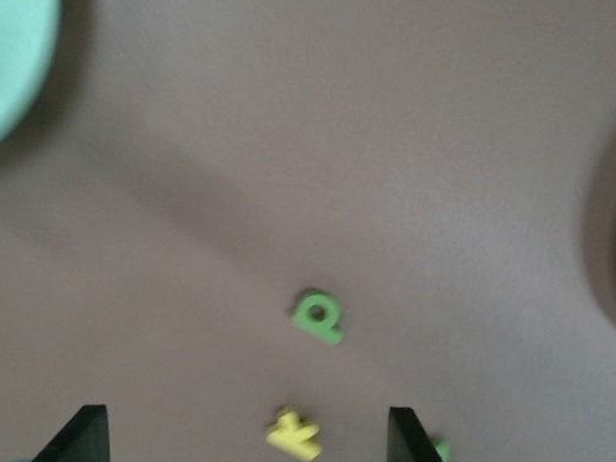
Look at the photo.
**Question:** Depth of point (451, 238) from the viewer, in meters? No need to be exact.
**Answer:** ~0.29 m

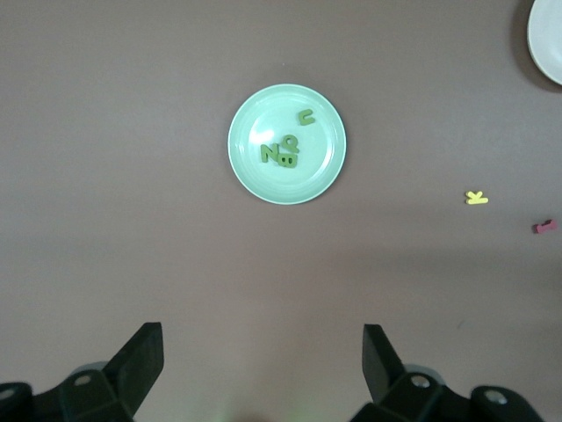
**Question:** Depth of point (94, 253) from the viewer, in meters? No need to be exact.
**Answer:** ~0.65 m

